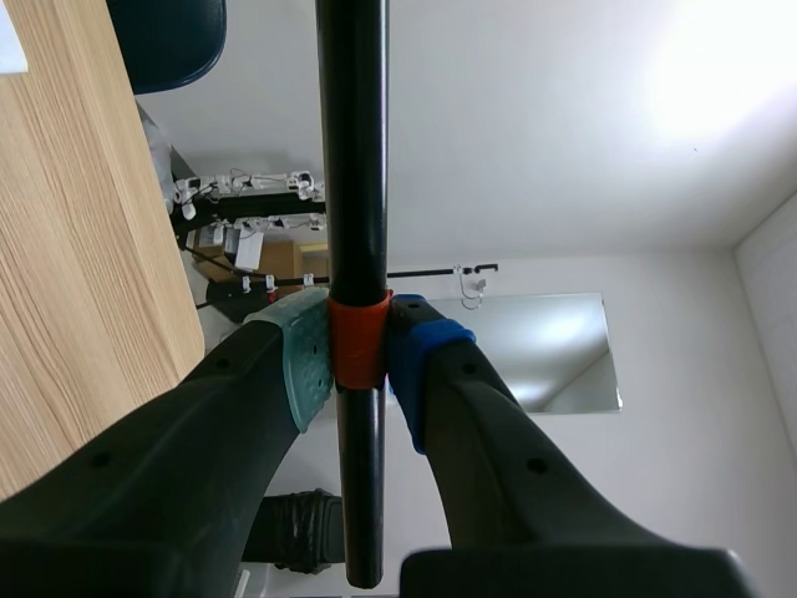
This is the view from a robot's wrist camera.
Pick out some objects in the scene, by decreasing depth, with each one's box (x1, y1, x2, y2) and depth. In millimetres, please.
- rectangular mirror: [430, 293, 621, 414]; 2397 mm
- cardboard box: [192, 229, 329, 297]; 1980 mm
- white paper: [234, 230, 264, 270]; 1887 mm
- black metal rail: [169, 193, 326, 238]; 1760 mm
- dark blue chair: [107, 0, 227, 95]; 499 mm

